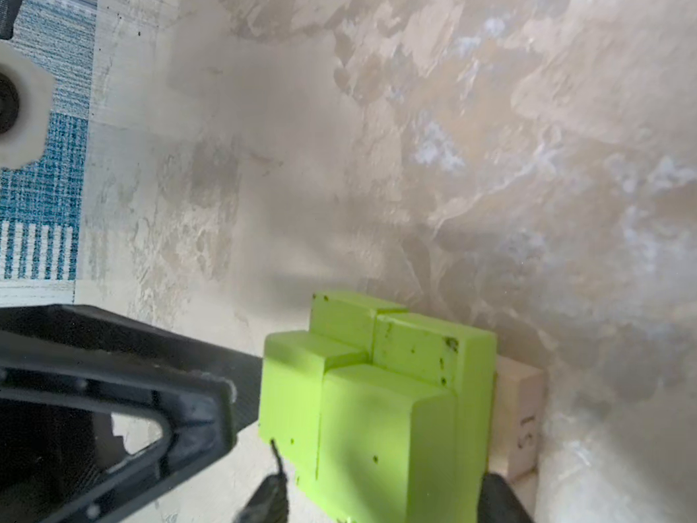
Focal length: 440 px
The spot at (375, 108) appears at a camera distance of 16.9 cm.
From where the picture was taken, the spot at (543, 154) is about 11.7 cm away.
Comparing the spot at (565, 496) with the spot at (391, 37), the object at greater depth is the spot at (391, 37).
Relative to the camera, the spot at (232, 366) sits at a depth of 14.8 cm.
The z-distance from the camera to the spot at (426, 142) is 14.9 cm.
